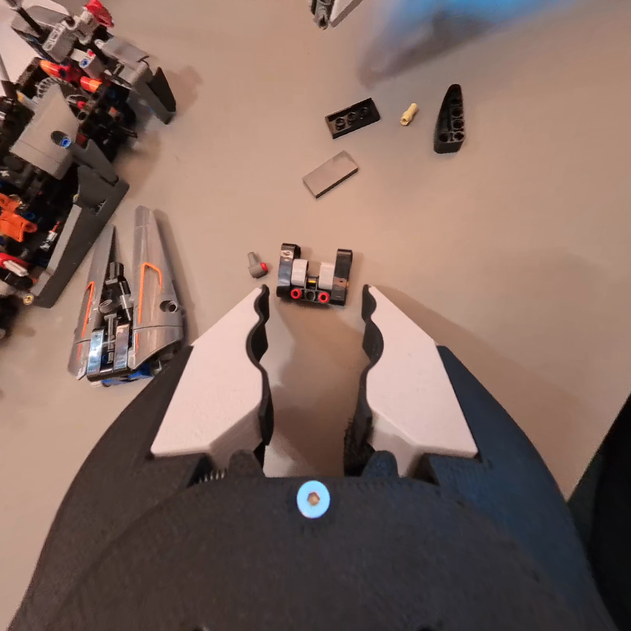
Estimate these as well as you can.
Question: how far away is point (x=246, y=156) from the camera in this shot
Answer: 180 mm

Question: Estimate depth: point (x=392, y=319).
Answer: 105 mm

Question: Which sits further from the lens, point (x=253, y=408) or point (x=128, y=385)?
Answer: point (x=128, y=385)

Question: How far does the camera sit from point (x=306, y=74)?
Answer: 184 mm

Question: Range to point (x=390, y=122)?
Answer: 169 mm

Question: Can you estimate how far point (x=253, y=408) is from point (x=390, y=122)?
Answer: 189 mm

